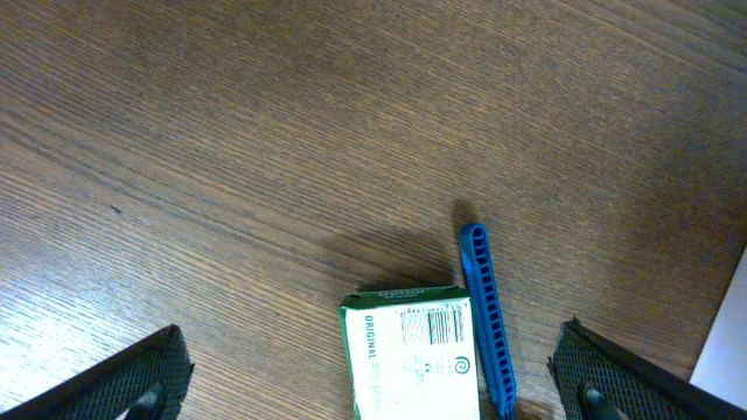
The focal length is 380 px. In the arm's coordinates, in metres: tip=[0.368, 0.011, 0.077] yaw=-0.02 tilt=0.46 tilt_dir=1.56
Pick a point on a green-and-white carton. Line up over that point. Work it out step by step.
Green-and-white carton: pixel (409, 334)
Spot straight below the gripper: (372, 284)
Offset right in the image ≈ 0.015 m
Offset up in the image ≈ -0.016 m
Image right, in the arm's axes = (cos(yaw), sin(yaw)) = (cos(-0.02), sin(-0.02)) = (1.000, -0.020)
Image up, in the arm's axes = (-sin(yaw), cos(yaw)) = (0.020, 1.000)
Move = offset right · image right + offset up · image up = 0.015 · (1.000, -0.020) + (-0.016) · (0.020, 1.000) = (0.015, -0.016) m
Goal = tip + move = (0.368, 0.011) + (0.015, -0.016) = (0.383, -0.005) m
Length of the move = √(0.015² + (-0.016)²) = 0.022 m
Lined up already (within 0.02 m)? 0.022 ≥ 0.02, so no
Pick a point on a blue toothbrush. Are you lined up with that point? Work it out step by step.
Blue toothbrush: pixel (473, 235)
Spot straight below the gripper: (372, 284)
Offset right in the image ≈ 0.047 m
Offset up in the image ≈ 0.024 m
Image right, in the arm's axes = (cos(yaw), sin(yaw)) = (cos(-0.02), sin(-0.02)) = (1.000, -0.020)
Image up, in the arm's axes = (-sin(yaw), cos(yaw)) = (0.020, 1.000)
Move = offset right · image right + offset up · image up = 0.047 · (1.000, -0.020) + 0.024 · (0.020, 1.000) = (0.047, 0.023) m
Goal = tip + move = (0.368, 0.011) + (0.047, 0.023) = (0.415, 0.034) m
Length of the move = √(0.047² + 0.023²) = 0.052 m
Lined up (within 0.02 m)? 0.052 ≥ 0.02, so no
